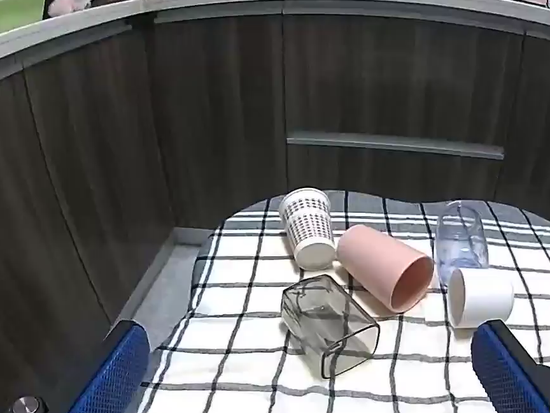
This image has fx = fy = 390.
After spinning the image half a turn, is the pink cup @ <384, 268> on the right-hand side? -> no
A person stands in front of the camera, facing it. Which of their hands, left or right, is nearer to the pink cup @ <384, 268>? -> left
